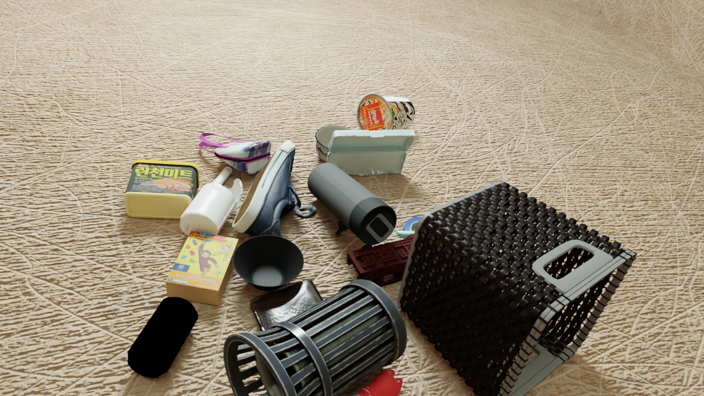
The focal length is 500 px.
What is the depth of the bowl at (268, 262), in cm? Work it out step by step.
Edges: (232, 262), (303, 262)
Actual span parallel to the image plane ≈ 12.7 cm
Apparent span = 303 - 232 = 71 px
Distance from the camera = focal length * actual span / apparent span = 500 * 12.7 / 71 = 89.4 cm
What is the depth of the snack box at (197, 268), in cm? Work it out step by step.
Edges: (207, 233), (194, 302)
Actual span parallel to the image plane ≈ 12.4 cm
Apparent span = sqrt((207 - 194)^2 + (302 - 233)^2) = 70 px
Distance from the camera = focal length * actual span / apparent span = 500 * 12.4 / 70 = 88.6 cm
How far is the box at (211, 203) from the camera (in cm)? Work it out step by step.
Edges: (236, 178), (199, 232)
Actual span parallel to the image plane ≈ 12.8 cm
Apparent span = sqrt((236 - 199)^2 + (232 - 178)^2) = 65 px
Distance from the camera = focal length * actual span / apparent span = 500 * 12.8 / 65 = 98.5 cm
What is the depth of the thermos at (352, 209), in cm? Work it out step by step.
Edges: (309, 175), (389, 236)
Actual span parallel to the image plane ≈ 20.2 cm
Apparent span = sqrt((389 - 309)^2 + (236 - 175)^2) = 101 px
Distance from the camera = focal length * actual span / apparent span = 500 * 20.2 / 101 = 100.0 cm
